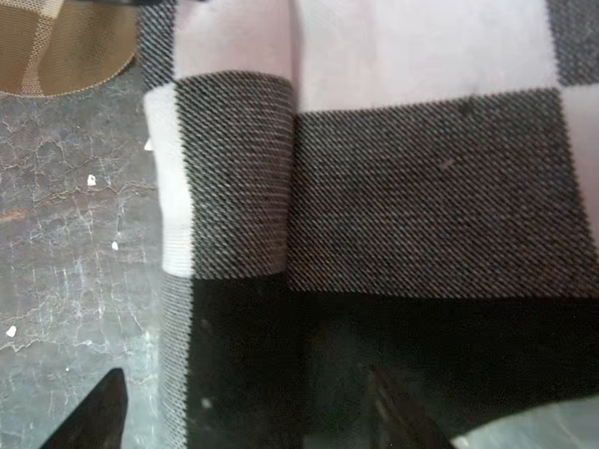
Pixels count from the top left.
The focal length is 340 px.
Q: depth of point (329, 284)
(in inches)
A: ~6.6 in
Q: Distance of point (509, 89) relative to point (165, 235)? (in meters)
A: ~0.152 m
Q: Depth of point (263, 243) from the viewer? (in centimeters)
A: ~14.0 cm
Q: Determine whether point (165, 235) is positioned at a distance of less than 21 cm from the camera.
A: yep
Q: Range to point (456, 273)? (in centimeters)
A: ~16.2 cm
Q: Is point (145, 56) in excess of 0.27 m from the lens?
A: nope
